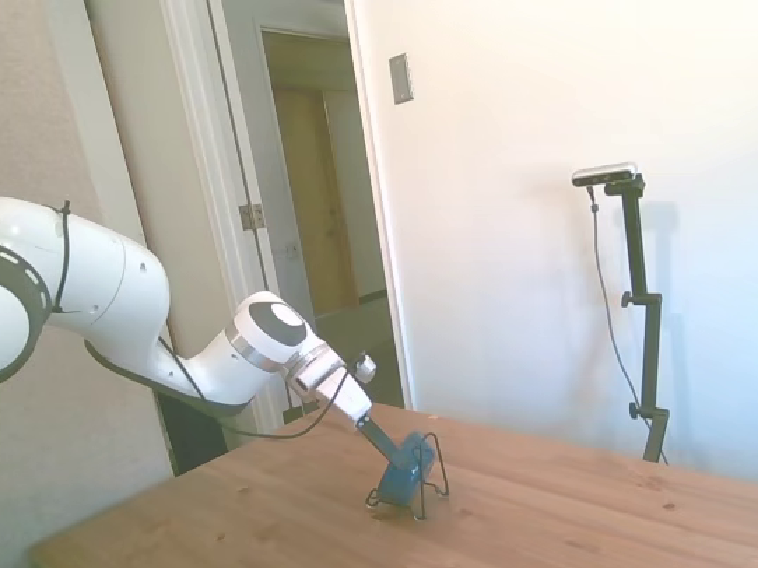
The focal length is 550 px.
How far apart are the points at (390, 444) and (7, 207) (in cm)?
55.0
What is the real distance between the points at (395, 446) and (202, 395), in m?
0.287
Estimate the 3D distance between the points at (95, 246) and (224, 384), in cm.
27.6
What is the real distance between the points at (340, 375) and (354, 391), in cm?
3.0
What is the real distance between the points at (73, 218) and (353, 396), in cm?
38.8
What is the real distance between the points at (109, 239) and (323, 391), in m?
0.329
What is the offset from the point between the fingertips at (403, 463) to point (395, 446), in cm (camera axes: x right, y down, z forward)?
-1.3, -2.7, -0.7
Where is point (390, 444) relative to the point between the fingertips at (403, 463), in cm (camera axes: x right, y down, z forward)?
-1.9, -3.2, -0.8
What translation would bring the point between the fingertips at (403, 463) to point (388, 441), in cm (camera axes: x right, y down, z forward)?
-2.3, -3.6, -0.9
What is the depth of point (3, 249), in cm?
43.0
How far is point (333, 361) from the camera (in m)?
0.785
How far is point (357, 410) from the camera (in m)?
0.760
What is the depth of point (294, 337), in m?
0.763
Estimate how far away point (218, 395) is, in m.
0.749
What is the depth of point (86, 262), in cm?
50.6
